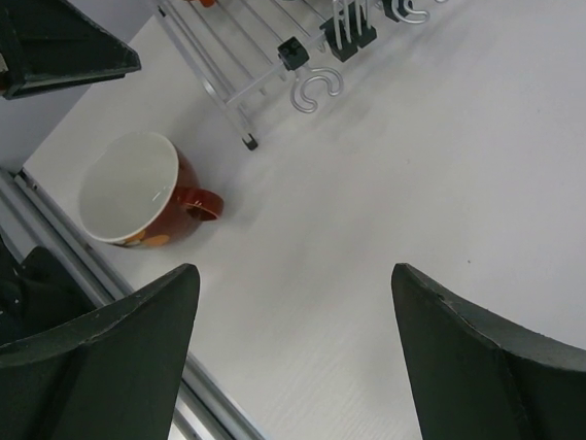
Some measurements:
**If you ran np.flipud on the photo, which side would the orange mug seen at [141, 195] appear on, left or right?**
left

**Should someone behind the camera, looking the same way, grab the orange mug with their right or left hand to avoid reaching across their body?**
left

